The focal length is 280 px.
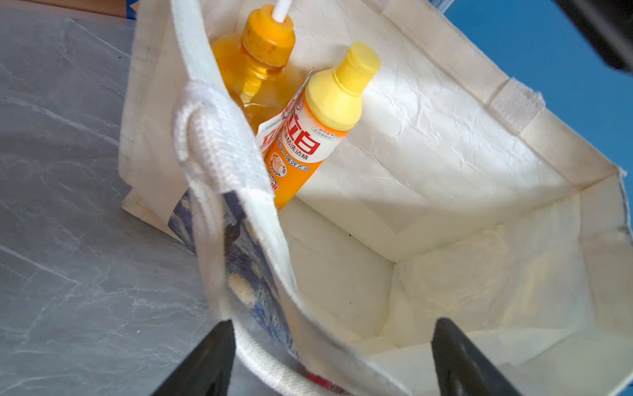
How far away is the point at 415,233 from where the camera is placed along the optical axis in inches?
14.72

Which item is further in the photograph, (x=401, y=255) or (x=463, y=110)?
(x=401, y=255)

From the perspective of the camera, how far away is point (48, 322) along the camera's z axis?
0.832 feet

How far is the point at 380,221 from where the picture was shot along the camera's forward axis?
387 mm

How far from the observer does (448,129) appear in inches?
9.87

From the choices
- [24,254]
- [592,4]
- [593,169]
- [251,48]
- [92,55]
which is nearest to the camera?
[592,4]

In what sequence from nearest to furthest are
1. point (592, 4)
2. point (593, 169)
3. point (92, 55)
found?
point (592, 4)
point (593, 169)
point (92, 55)

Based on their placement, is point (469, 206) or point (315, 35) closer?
point (315, 35)

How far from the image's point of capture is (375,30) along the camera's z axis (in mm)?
227

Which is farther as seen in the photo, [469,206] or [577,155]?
[469,206]

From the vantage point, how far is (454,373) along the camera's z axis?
3.36 inches

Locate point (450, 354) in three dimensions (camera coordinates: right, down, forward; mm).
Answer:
(42, 46, 88)

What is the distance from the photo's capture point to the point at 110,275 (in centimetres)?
28.4

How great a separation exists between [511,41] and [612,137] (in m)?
0.25

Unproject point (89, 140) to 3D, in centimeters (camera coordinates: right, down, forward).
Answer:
(-24.7, -6.0, 32.2)

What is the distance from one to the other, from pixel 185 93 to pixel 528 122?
27.1 cm

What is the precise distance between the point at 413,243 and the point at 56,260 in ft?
1.26

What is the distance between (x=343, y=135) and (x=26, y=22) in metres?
0.41

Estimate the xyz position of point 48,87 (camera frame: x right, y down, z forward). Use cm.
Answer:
(-29.6, -11.6, 32.5)

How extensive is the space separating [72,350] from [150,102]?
0.689ft

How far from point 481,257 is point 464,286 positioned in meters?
0.04

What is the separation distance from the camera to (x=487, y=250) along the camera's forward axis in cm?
30.2

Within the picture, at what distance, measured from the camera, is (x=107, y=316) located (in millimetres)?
271
